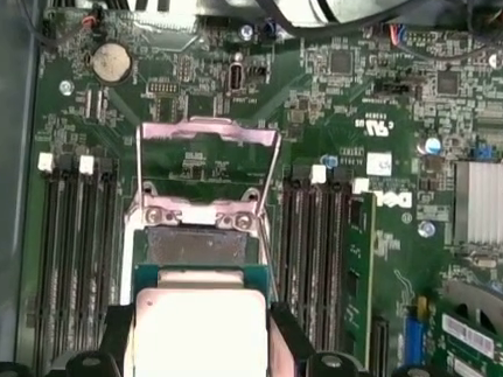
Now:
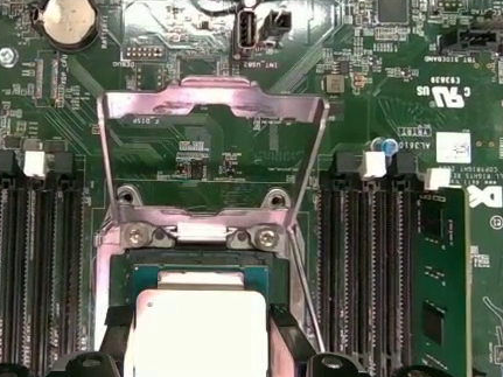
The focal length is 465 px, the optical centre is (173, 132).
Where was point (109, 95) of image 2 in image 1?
[142, 125]
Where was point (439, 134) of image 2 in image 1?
[369, 154]
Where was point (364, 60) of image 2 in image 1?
[319, 99]
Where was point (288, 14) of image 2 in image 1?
[265, 67]
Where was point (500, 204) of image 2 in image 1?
[409, 205]
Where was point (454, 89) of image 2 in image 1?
[382, 122]
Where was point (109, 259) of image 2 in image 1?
[133, 232]
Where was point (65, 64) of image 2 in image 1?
[107, 94]
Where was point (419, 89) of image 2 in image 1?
[357, 121]
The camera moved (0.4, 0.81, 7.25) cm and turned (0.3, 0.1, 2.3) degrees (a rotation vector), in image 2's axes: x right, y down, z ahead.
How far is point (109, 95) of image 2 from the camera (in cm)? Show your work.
Same point in image 1: (142, 125)
Lens distortion: small
Corrected for the turn = (142, 125) rotated by (-0.3, -0.1, -2.3) degrees = (141, 129)
Disparity in y = 129 − 95 = 34 px
Pixels from centre = 129 − 132 = -3 px
Depth = (focal length × move down − pixels from centre × move ahead) / disparity = (465 × 0.81 − (-3) × 7.25) / 34 = (376.65 − (-21.75)) / 34 = 398.4 / 34 = 11.7 cm
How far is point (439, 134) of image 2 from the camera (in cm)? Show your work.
Same point in image 1: (369, 154)
Lens distortion: small
Corrected for the turn = (369, 154) rotated by (-0.3, -0.1, -2.3) degrees = (369, 149)
Disparity in x = 369 − 439 = -70 px
Pixels from centre = 369 − 173 = 196 px
Depth = (focal length × move right − pixels from centre × move ahead) / disparity = (465 × 0.4 − 196 × 7.25) / (-70) = (186 − 1421) / (-70) = -1235 / (-70) = 17.6 cm
